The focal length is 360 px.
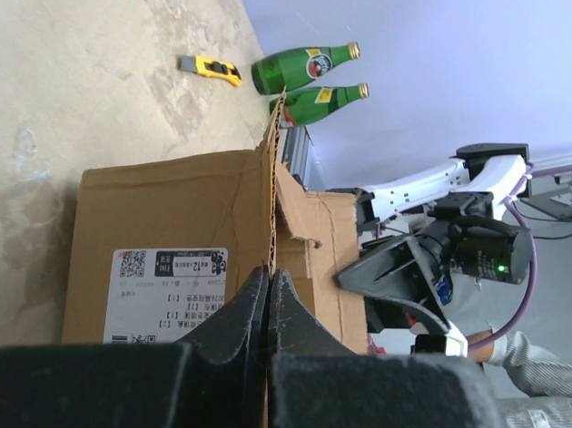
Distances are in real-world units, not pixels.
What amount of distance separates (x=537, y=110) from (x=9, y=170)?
0.947m

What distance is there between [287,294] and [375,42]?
74.2cm

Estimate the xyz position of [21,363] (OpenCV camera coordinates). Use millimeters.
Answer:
(-24, 14, 32)

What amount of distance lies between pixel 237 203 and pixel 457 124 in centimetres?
79.9

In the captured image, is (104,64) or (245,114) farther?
(245,114)

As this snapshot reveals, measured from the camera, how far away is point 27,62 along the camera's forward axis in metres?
0.244

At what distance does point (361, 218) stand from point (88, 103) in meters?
0.454

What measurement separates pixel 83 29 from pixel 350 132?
683 mm

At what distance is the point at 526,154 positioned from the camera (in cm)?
57.6

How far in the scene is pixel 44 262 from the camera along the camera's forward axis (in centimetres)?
23.1

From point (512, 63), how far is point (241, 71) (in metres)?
0.558

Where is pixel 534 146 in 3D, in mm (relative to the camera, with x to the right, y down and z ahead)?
(607, -165, 848)

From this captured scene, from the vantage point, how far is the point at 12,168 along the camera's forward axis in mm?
223

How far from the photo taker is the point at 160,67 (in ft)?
1.255

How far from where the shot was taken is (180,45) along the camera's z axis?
1.402ft

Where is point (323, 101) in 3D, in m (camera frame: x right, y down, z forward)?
(0.070, -0.211, 0.661)

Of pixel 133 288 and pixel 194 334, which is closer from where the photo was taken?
pixel 194 334

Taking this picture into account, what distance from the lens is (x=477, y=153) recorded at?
62.4 centimetres

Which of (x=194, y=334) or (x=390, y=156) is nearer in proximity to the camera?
(x=194, y=334)

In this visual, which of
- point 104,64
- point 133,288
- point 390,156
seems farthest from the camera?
point 390,156

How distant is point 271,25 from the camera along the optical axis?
71.7cm

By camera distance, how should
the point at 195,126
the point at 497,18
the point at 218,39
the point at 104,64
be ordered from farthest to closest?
1. the point at 497,18
2. the point at 218,39
3. the point at 195,126
4. the point at 104,64

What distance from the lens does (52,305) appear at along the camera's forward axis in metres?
0.232
